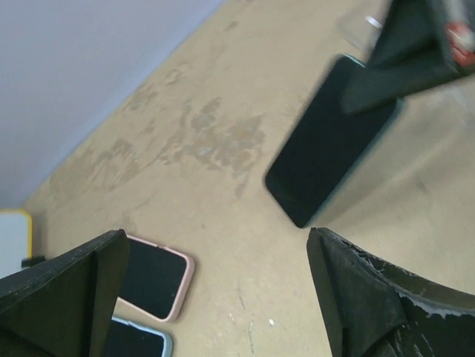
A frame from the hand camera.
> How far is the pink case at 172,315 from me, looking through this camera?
About 33.9 cm
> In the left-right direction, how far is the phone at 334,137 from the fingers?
8.9 cm to the right
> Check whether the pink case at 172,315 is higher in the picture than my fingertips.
No
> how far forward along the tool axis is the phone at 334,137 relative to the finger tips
About 12.1 cm
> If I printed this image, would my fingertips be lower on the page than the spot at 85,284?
No
